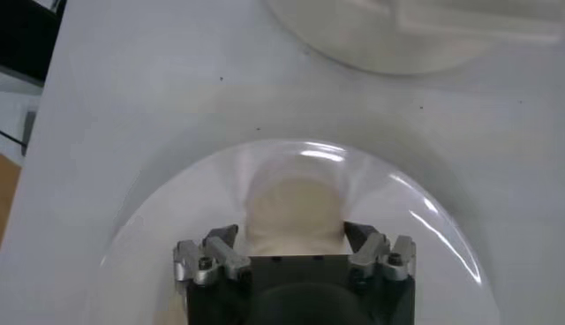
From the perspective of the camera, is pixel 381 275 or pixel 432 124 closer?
pixel 381 275

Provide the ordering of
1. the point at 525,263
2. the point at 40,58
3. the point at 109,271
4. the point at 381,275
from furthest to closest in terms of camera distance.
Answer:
1. the point at 40,58
2. the point at 525,263
3. the point at 109,271
4. the point at 381,275

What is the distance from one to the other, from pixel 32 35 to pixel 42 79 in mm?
96

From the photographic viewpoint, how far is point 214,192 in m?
0.23

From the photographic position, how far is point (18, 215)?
0.25 m

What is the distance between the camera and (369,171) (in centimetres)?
23.6

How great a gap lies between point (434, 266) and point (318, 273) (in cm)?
13.3

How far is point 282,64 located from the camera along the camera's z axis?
274 millimetres

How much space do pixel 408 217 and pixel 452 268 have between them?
0.05 metres

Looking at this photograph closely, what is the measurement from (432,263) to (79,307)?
0.960ft

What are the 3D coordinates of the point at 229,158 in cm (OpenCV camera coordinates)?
(-4.4, -0.7, 23.3)

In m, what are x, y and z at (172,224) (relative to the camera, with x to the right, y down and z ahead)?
(-0.089, 0.045, 0.231)

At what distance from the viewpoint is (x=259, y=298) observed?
134mm

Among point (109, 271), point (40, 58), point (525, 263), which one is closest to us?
point (109, 271)

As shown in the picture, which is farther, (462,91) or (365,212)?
(462,91)

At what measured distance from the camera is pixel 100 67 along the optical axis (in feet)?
0.88

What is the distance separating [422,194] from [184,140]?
208 mm

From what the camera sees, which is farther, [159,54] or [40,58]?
[40,58]

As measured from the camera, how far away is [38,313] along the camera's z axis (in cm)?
23.7

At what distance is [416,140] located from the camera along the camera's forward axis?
26.6 cm

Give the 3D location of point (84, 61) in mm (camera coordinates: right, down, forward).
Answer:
(-188, -100, 270)

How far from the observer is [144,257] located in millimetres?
227

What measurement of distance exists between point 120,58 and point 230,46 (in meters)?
0.10
